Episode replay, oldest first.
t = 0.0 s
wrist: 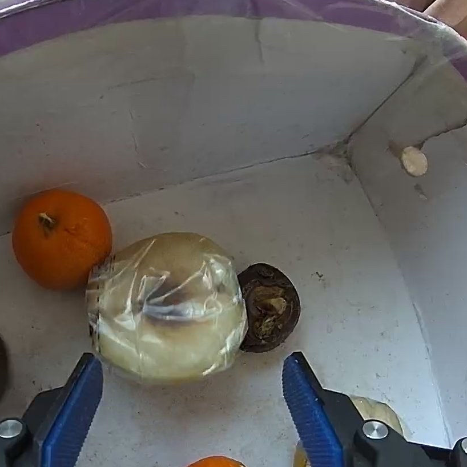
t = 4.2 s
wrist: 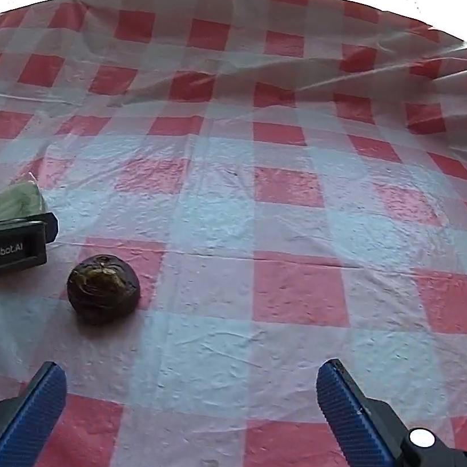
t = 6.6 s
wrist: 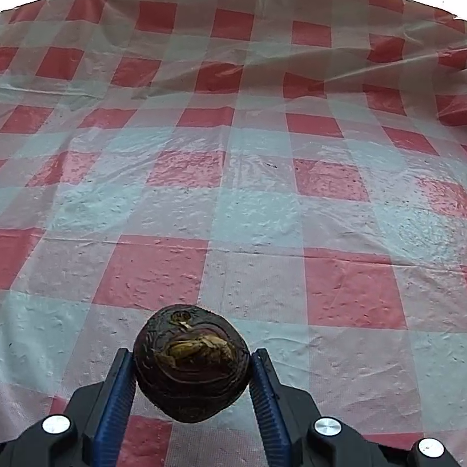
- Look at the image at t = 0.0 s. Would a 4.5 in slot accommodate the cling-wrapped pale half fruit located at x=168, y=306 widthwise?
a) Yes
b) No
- a) Yes
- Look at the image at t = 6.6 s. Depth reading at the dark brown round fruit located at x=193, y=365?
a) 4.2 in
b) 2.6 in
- a) 4.2 in
